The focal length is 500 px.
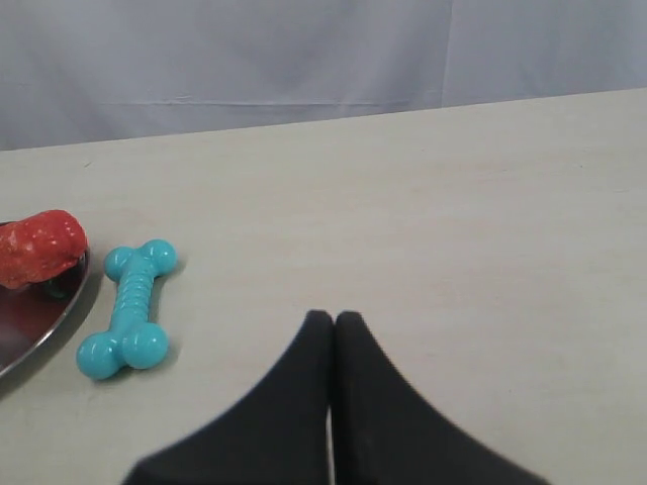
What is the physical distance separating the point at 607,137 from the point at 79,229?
1.752 feet

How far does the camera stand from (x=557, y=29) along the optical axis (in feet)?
3.100

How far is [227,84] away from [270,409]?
3.396 feet

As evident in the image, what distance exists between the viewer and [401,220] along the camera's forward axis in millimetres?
461

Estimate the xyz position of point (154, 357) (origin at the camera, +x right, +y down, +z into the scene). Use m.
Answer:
(-0.115, 0.092, 0.343)

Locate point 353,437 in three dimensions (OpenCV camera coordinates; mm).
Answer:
(5, 31, 74)

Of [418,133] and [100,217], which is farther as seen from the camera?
[418,133]

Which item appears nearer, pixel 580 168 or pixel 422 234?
pixel 422 234

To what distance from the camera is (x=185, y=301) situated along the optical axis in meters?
0.409

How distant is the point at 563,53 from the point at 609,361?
0.826m

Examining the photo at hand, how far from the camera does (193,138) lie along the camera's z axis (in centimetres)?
68.9

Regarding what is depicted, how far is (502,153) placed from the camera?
539 mm

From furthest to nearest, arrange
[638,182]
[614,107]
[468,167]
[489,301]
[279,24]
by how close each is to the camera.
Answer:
1. [279,24]
2. [614,107]
3. [468,167]
4. [638,182]
5. [489,301]

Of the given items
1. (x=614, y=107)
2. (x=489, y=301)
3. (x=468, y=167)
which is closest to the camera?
(x=489, y=301)

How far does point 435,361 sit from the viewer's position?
32.7cm

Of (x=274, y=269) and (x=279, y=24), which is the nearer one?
(x=274, y=269)

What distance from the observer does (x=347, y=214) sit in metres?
0.482

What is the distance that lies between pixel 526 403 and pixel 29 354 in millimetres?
339

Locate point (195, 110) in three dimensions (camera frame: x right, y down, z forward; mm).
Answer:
(-271, -240, 1070)

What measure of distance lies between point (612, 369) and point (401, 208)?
0.734ft

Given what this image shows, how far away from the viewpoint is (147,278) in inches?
16.16

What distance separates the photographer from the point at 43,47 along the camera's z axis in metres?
0.966

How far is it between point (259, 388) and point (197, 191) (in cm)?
50.2
